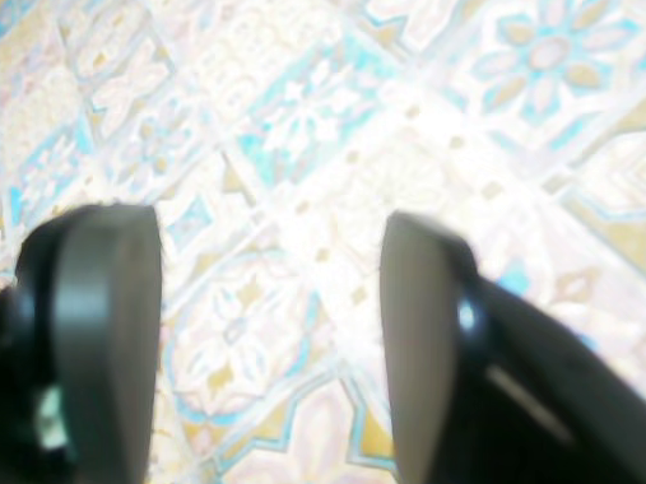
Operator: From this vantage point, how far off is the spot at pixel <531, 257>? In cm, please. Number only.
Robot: 25.8
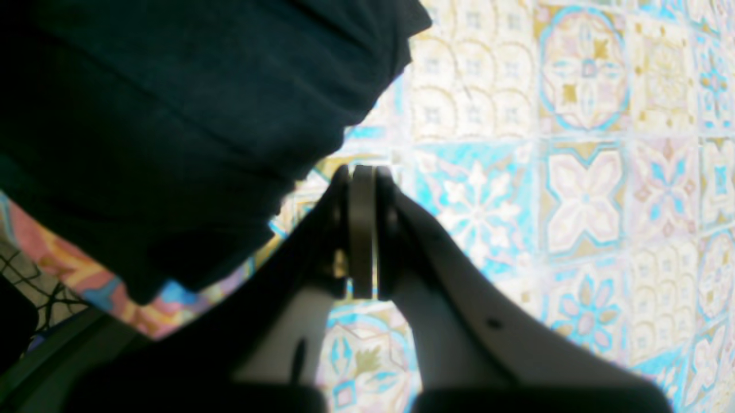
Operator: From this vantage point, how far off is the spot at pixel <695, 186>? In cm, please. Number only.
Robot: 27.2
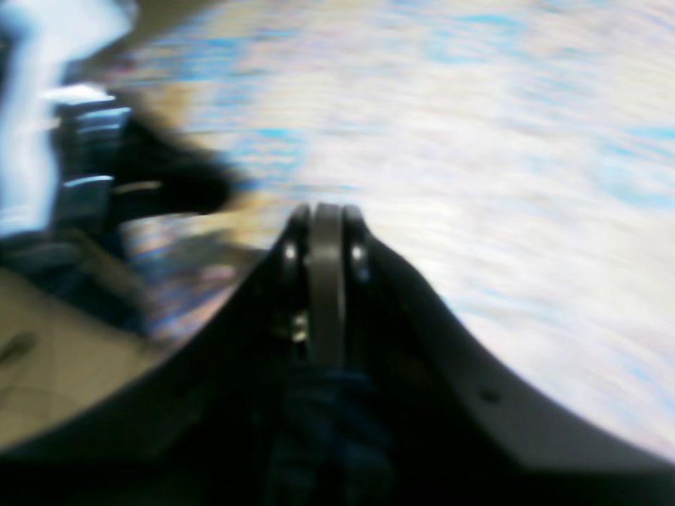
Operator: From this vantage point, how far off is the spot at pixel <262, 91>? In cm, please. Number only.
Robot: 46.9
